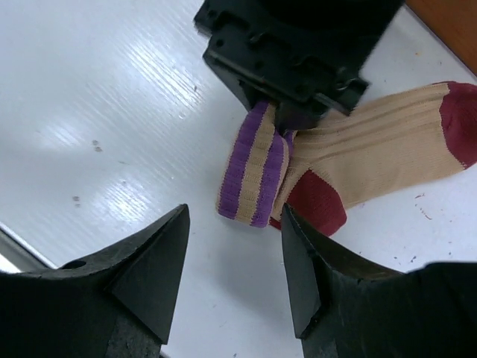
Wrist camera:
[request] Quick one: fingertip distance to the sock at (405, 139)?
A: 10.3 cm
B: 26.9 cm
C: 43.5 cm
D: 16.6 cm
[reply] D: 16.6 cm
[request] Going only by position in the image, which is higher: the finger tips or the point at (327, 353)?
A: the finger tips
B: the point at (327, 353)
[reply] A: the finger tips
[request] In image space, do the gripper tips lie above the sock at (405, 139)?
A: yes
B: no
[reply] B: no
